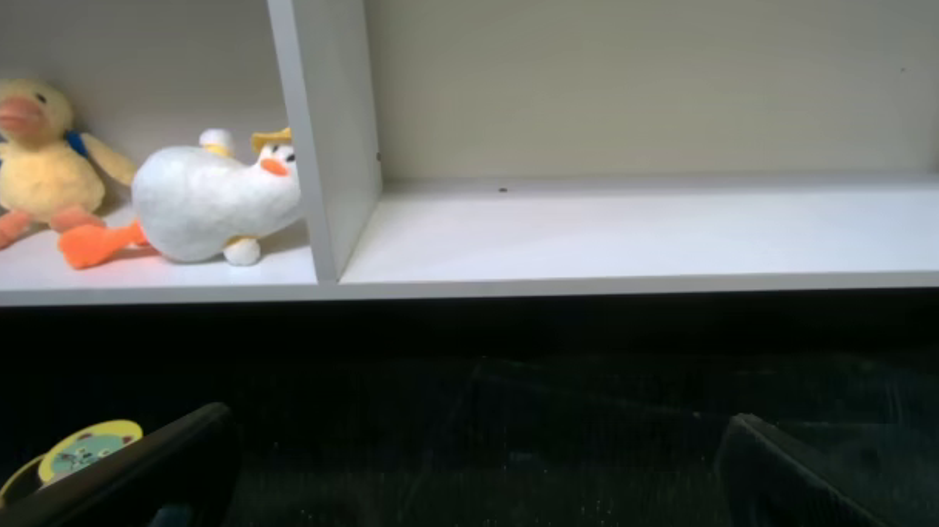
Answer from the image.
1. Would pushing the white plush duck seen at (213, 204) to the right, as seen from the camera, move it toward the yellow plush duck seen at (48, 182)? Return JSON.
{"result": "no"}
2. Of the gripper's left or right sides in the wrist camera view, which one has the white plush duck seen at (213, 204)? Return JSON.
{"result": "left"}
